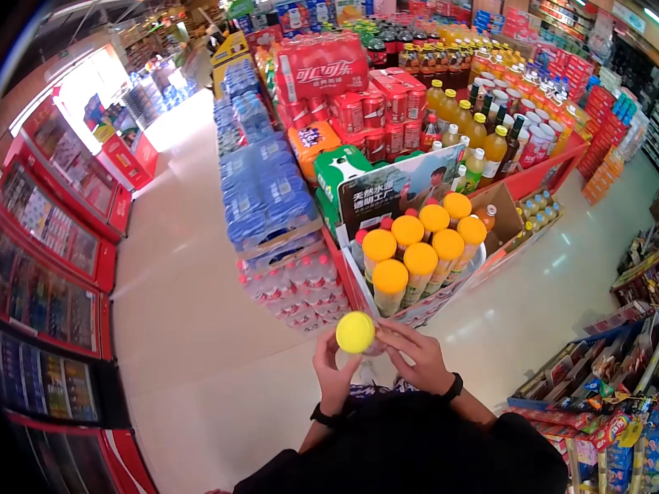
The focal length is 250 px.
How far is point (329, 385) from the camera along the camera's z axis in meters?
0.379

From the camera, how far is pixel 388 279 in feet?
1.499

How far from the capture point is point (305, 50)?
1.628ft

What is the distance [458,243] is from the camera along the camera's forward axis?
456 millimetres

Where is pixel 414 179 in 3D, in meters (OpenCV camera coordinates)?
(0.187, -0.152, 0.527)

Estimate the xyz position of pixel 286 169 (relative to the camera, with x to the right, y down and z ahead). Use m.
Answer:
(-0.131, -0.233, 0.730)

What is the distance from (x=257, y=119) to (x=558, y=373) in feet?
7.442

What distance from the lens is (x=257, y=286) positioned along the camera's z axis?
35.52 inches

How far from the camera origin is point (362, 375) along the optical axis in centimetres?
135.2

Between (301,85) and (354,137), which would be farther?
(354,137)

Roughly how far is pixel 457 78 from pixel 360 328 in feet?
4.626

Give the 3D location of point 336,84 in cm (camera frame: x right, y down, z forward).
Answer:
(0.9, -43.9, 58.3)

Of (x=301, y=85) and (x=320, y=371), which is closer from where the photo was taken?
(x=320, y=371)

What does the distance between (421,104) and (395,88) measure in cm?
9.6

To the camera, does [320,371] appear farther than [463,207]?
No

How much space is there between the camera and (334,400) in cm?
37.7

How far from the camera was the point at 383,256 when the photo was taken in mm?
485

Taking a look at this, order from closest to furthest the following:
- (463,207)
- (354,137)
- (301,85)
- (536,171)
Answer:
(463,207)
(301,85)
(354,137)
(536,171)

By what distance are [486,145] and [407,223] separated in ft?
1.582

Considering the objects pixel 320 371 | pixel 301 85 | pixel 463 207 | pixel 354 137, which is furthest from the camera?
pixel 354 137

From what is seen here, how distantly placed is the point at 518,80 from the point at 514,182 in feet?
1.862

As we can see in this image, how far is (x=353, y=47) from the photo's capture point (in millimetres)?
486

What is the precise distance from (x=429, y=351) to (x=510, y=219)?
26.90 inches
